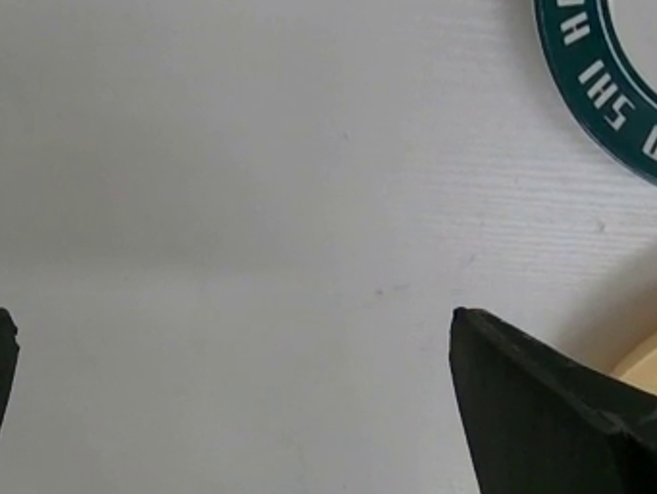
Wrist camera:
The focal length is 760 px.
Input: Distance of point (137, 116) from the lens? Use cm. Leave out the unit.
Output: 29.0
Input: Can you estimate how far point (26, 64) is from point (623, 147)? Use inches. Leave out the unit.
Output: 8.8
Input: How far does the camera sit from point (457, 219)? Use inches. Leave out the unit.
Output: 12.0
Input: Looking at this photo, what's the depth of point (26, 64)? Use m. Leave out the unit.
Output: 0.281
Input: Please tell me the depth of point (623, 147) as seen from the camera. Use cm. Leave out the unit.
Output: 27.5
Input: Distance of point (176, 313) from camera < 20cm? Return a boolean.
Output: false
